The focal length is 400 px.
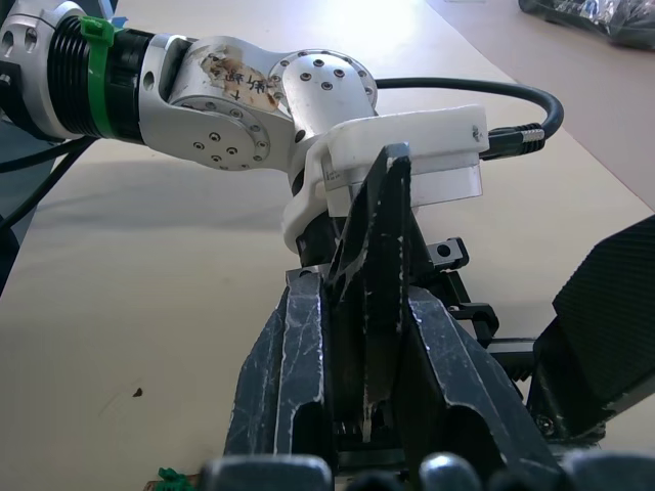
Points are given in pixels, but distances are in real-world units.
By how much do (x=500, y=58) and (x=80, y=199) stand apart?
413 millimetres

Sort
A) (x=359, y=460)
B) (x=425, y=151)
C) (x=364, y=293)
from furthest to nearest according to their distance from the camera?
(x=425, y=151), (x=359, y=460), (x=364, y=293)

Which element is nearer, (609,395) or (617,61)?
(609,395)

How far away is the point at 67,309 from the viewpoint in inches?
7.70

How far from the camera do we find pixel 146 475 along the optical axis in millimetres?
146

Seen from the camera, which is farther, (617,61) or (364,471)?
(617,61)

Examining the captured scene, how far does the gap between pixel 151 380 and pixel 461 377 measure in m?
0.151

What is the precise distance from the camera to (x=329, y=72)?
190 millimetres

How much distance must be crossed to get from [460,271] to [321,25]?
36.7 centimetres

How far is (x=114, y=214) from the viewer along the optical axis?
0.796ft

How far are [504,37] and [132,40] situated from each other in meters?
0.427

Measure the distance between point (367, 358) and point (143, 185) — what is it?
9.21 inches

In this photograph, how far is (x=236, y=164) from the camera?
0.683 ft

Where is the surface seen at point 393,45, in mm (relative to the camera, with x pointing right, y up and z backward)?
(68, 215, -431)

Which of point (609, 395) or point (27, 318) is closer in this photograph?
point (609, 395)

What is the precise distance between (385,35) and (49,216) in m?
0.380

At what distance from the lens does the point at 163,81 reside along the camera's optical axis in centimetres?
18.6

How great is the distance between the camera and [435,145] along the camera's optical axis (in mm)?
112

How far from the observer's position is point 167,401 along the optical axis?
16.5 cm

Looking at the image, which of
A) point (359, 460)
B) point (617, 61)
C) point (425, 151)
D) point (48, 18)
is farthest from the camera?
point (617, 61)

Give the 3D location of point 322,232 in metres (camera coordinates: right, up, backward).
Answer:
(-0.003, 0.004, -0.154)

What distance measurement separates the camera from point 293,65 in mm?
191

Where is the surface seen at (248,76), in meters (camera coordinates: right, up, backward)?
(-0.039, 0.080, -0.189)
